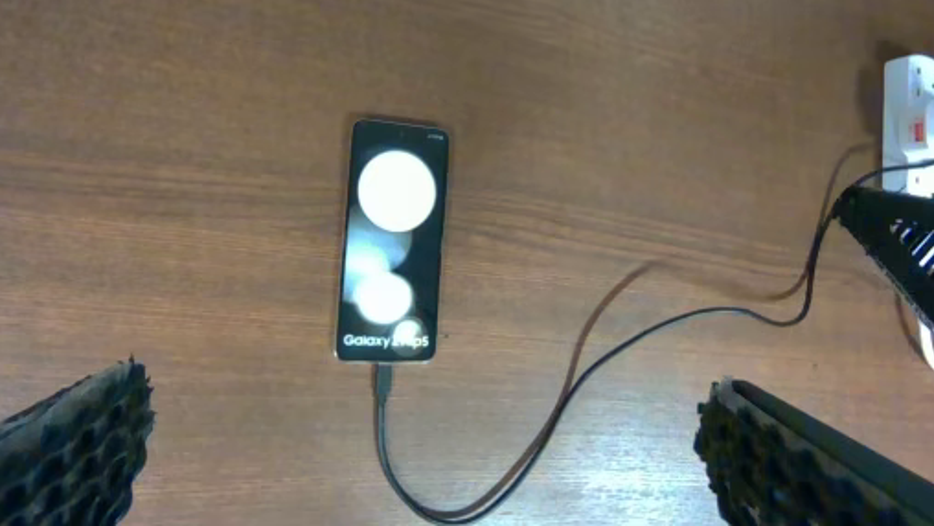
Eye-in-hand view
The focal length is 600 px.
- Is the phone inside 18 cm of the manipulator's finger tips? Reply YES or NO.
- NO
